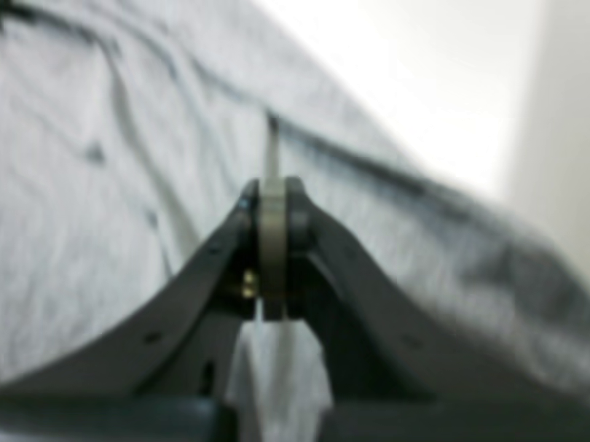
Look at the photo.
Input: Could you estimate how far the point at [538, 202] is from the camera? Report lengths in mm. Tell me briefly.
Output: Somewhere near 176 millimeters.
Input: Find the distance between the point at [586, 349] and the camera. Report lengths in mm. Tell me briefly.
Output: About 167 millimeters from the camera.
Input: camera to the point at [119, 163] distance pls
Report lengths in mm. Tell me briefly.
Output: It's about 207 millimeters away.
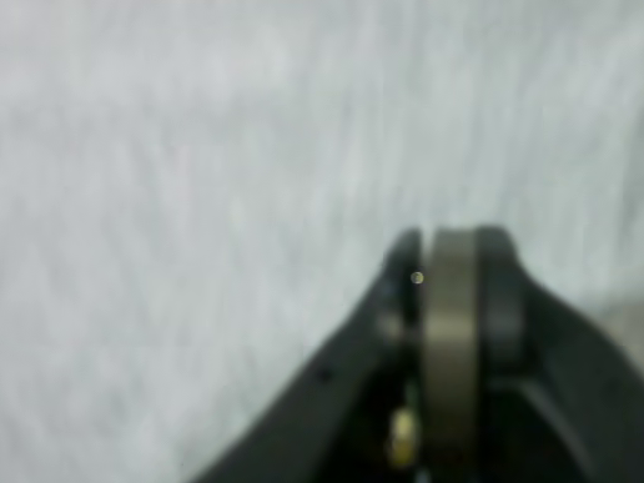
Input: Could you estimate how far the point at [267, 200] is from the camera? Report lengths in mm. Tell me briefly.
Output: Somewhere near 174 millimeters.
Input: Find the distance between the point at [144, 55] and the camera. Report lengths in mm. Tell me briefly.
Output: About 196 millimeters from the camera.
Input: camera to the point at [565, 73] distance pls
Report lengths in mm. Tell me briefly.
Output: It's about 138 millimeters away.
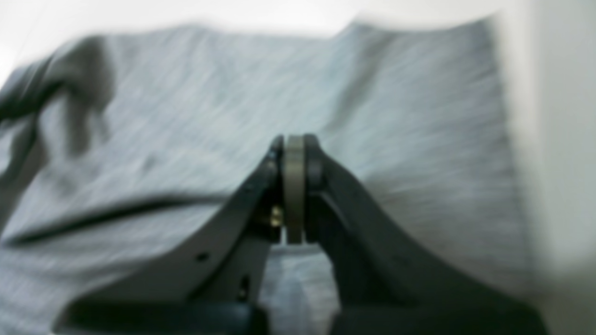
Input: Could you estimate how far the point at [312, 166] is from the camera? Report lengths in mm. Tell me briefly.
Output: Somewhere near 93 millimeters.
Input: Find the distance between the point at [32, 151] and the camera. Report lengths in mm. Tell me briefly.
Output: About 222 millimeters from the camera.
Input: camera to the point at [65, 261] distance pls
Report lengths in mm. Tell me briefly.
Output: It's about 199 millimeters away.
